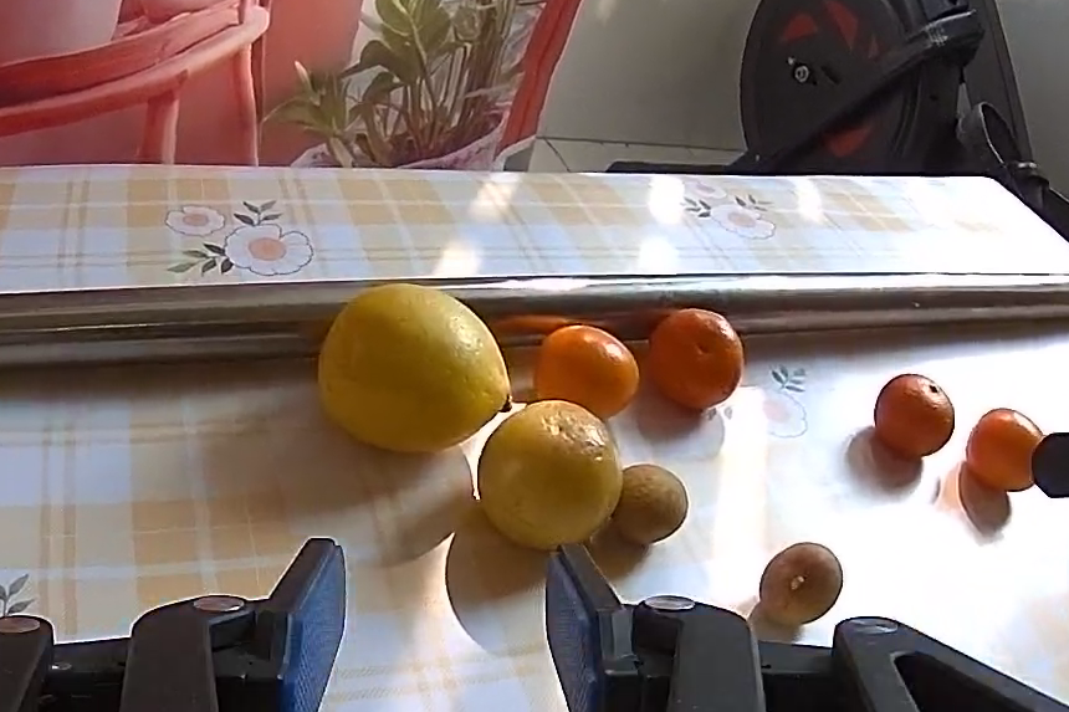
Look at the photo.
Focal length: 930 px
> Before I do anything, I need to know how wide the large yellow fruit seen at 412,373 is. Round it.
Something like 6 cm.
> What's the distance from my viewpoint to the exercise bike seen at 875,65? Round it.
About 117 cm from the camera.
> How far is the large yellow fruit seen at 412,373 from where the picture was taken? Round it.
Looks like 29 cm.
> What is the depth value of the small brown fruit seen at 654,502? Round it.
30 cm.
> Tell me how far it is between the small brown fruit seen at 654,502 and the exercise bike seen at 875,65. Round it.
My estimate is 112 cm.
